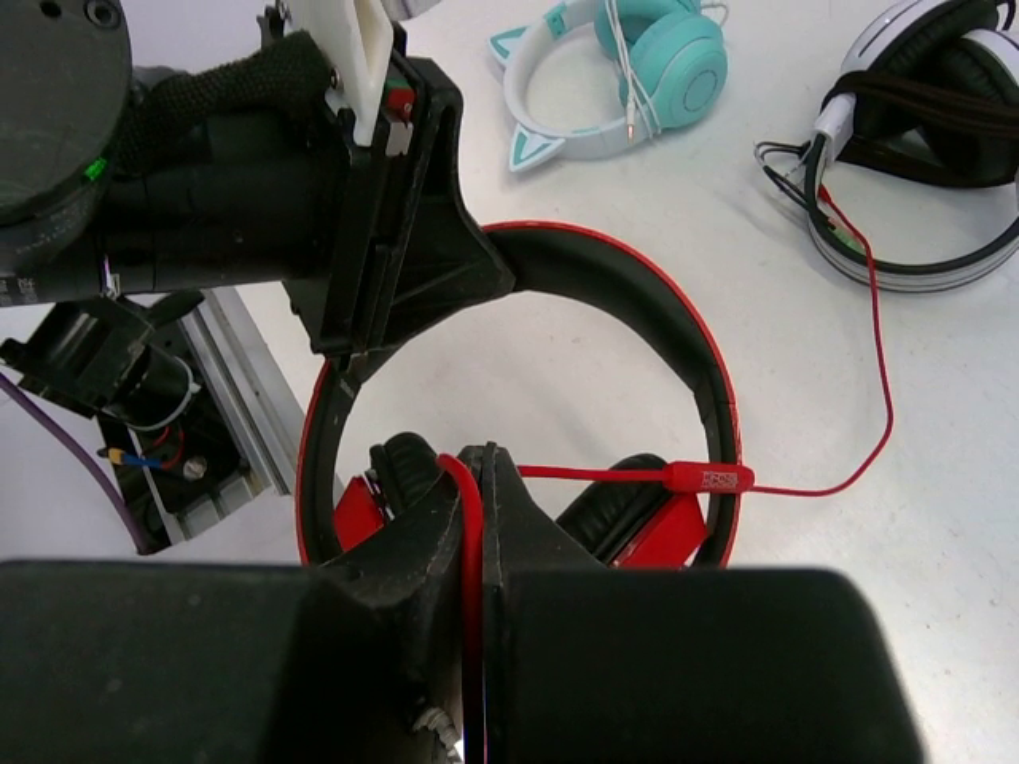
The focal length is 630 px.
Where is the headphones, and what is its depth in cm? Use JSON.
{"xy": [666, 48], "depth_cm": 46.8}
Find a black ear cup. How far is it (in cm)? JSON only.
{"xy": [639, 500], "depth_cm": 21.9}
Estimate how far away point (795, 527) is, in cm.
38.4
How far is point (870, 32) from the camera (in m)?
0.428
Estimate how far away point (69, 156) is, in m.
0.121
